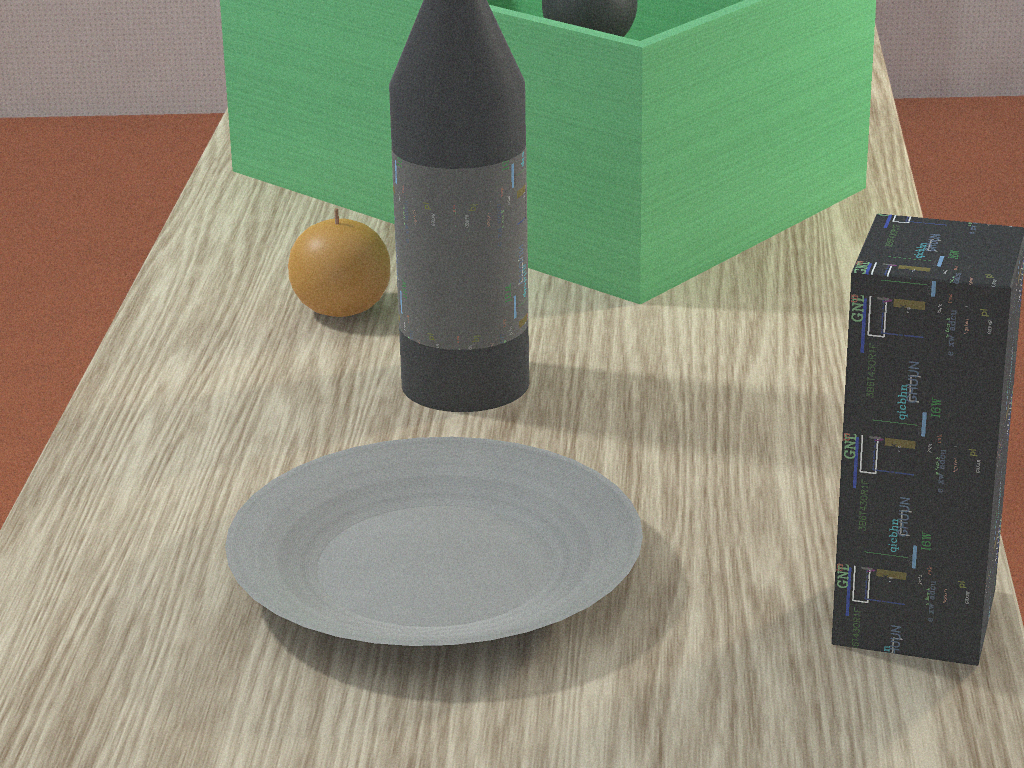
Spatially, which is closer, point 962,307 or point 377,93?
point 962,307

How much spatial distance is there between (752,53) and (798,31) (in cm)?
5.2

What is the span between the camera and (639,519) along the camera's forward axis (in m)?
1.17

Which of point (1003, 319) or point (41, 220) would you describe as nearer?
point (1003, 319)

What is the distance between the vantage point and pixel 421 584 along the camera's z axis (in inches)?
45.11

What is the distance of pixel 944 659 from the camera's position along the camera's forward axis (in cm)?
108.2

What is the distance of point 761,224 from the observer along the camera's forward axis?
1540 mm

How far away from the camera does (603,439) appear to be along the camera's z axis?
1.29 metres

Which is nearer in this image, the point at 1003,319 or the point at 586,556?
the point at 1003,319

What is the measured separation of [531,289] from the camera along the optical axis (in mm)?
1481

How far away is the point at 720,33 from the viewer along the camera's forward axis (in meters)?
1.44

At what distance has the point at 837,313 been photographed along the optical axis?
1.44 m

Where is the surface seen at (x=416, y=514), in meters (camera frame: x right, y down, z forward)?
(-0.050, 0.069, 1.210)

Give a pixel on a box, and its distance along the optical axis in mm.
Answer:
[926,435], 1034 mm

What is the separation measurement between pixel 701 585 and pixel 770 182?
1.504ft

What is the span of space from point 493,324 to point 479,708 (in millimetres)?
311

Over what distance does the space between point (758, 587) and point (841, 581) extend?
7.4cm

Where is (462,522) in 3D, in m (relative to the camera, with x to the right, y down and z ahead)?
(-0.026, 0.073, 1.201)
